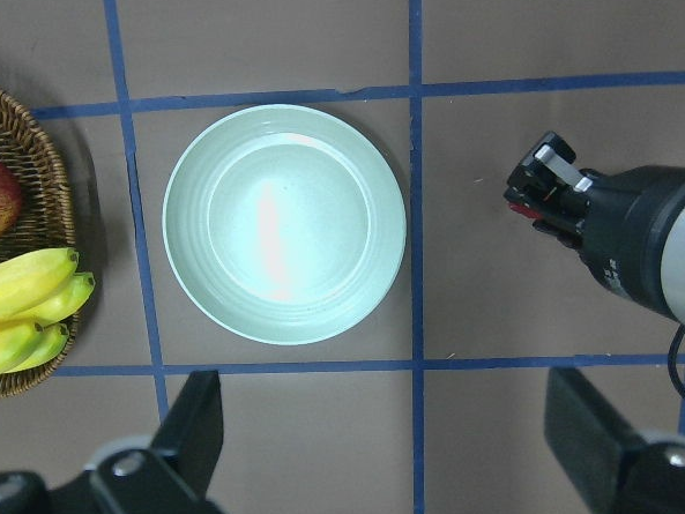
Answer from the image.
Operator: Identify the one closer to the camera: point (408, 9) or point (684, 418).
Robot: point (408, 9)
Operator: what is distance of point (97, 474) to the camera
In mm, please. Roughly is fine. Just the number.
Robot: 98
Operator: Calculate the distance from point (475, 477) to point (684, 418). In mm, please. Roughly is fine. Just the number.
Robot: 196
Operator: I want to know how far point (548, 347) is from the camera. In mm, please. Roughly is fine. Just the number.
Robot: 477
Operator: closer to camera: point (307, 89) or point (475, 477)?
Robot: point (307, 89)
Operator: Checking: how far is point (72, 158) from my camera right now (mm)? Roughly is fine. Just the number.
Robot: 456
